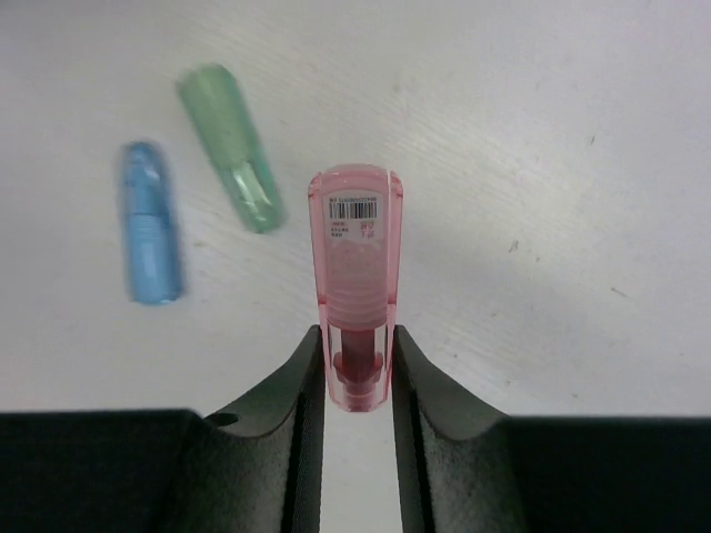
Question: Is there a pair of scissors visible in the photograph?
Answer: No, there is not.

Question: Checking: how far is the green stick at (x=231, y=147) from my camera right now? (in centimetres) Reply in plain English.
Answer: The picture puts the green stick at (x=231, y=147) at a depth of 25.0 cm.

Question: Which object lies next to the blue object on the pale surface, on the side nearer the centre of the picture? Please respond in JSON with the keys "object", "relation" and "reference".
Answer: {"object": "green stick-shaped object", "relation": "next to", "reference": "blue stick-shaped object"}

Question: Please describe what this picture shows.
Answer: The picture shows a black two-fingered gripper with a translucent pink stick-shaped object bearing a barcode label between its fingers, above a pale surface on which a green and a blue stick-shaped object lie.

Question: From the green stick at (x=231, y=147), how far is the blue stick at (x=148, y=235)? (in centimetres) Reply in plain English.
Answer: The green stick at (x=231, y=147) and the blue stick at (x=148, y=235) are 7.0 cm apart.

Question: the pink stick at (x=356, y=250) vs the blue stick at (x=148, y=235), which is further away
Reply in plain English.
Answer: When the pink stick at (x=356, y=250) and the blue stick at (x=148, y=235) are compared by camera distance, the farther is the blue stick.

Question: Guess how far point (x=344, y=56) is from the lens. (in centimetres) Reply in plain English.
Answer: Seen from the camera, point (x=344, y=56) lies at a depth of 24.0 cm.

